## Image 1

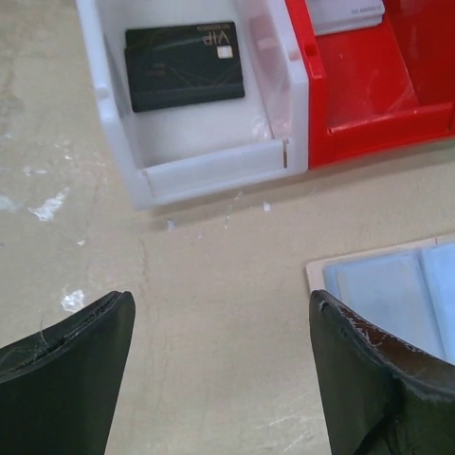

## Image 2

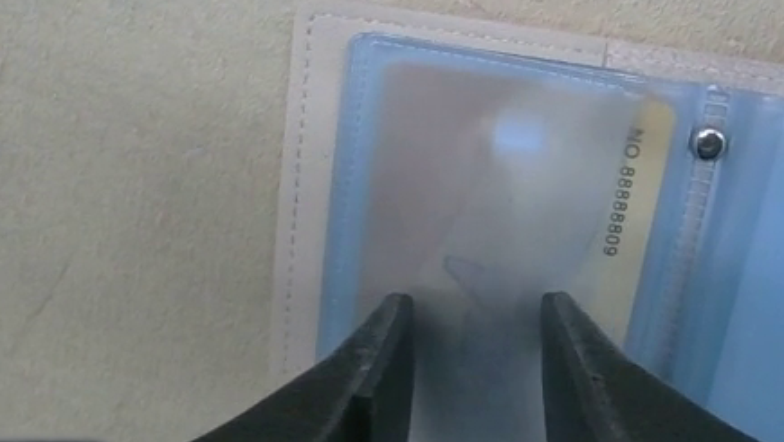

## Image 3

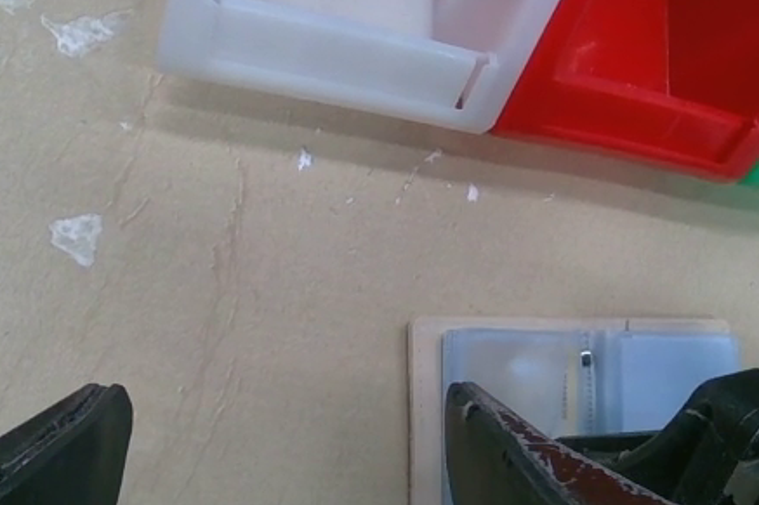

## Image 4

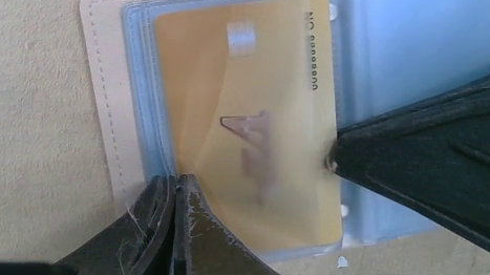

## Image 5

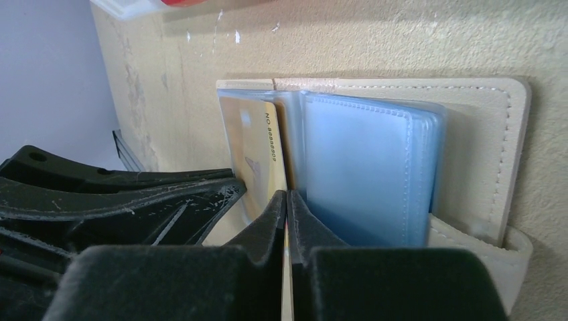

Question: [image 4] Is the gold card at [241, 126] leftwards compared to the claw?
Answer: no

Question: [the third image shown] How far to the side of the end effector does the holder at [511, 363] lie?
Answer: right by 81 mm

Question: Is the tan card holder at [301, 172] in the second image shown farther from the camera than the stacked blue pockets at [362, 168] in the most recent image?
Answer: yes

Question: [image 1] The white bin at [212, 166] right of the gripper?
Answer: no

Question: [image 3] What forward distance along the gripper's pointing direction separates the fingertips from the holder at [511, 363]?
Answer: 88 mm

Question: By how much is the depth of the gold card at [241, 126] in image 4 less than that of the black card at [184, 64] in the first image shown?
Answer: 159 mm

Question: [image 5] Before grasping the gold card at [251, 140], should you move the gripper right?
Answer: no

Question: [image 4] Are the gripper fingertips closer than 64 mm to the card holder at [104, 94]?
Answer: yes

